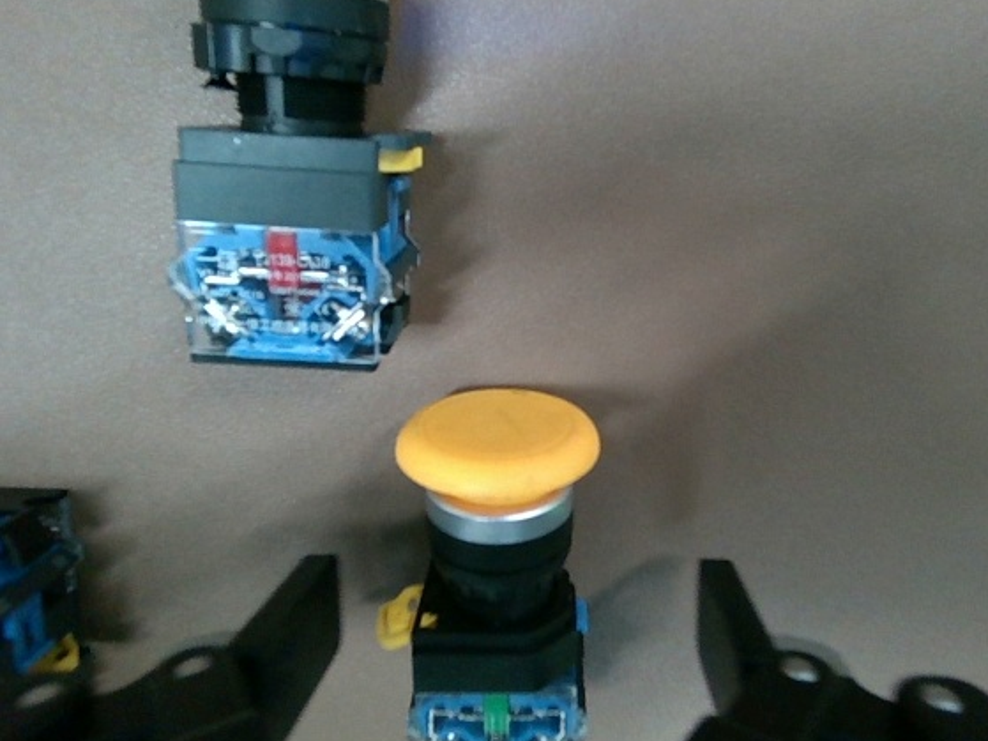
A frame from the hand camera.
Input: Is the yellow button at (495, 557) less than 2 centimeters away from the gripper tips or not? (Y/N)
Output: N.
